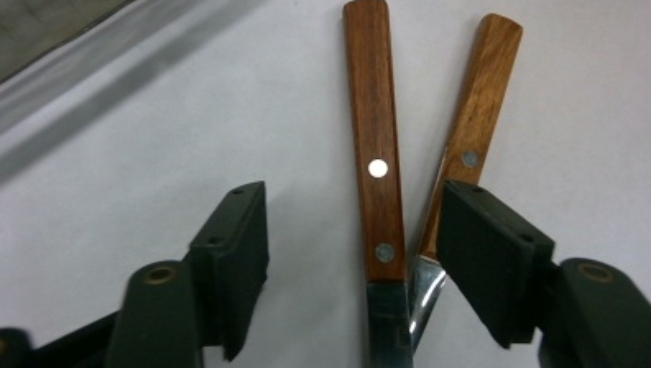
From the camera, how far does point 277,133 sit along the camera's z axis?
0.124 m

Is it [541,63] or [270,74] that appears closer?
[270,74]

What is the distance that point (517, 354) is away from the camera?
13.1cm

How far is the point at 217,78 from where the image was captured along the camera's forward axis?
0.123 meters

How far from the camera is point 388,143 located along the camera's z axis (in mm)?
119

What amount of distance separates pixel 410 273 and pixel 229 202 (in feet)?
0.231

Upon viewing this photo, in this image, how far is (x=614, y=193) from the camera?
0.485 ft

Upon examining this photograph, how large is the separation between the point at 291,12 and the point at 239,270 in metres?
0.101

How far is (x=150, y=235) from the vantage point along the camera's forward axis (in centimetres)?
11.3

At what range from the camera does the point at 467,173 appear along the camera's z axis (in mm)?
124

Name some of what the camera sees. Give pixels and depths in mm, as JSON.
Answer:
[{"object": "wooden-handled knife", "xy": [375, 174], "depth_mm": 117}, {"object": "wooden-handled fork", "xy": [470, 133], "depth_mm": 126}]

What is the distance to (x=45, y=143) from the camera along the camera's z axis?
0.110 m

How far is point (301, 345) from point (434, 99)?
0.333ft

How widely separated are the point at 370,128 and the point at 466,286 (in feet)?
0.190

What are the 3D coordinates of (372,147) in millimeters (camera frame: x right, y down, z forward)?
(16, -12, 119)

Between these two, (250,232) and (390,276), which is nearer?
(250,232)

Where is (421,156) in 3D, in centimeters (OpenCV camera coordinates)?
(3.6, -1.0, 13.4)

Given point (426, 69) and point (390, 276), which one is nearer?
point (390, 276)
